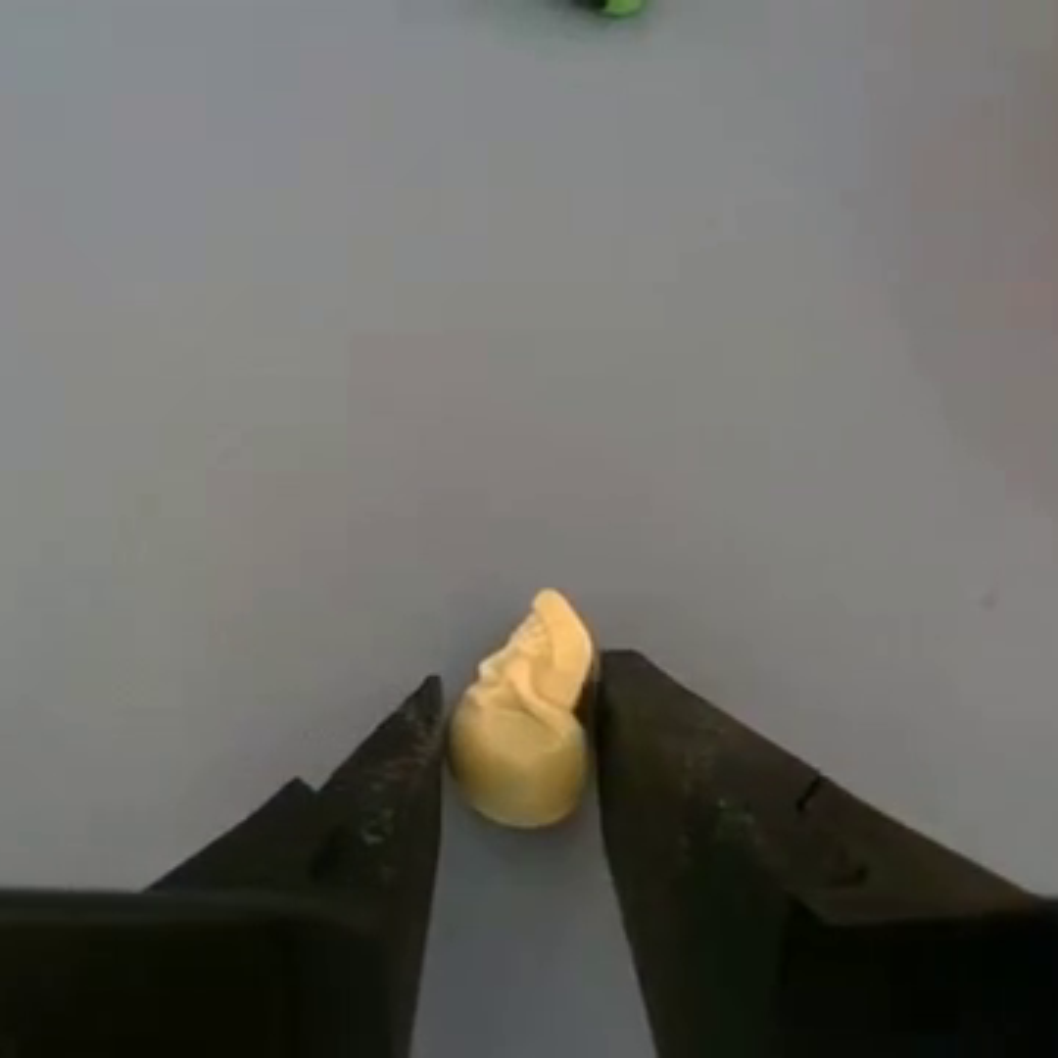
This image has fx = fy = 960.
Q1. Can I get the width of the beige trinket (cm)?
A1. 1.3

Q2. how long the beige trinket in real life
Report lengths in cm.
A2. 2.3

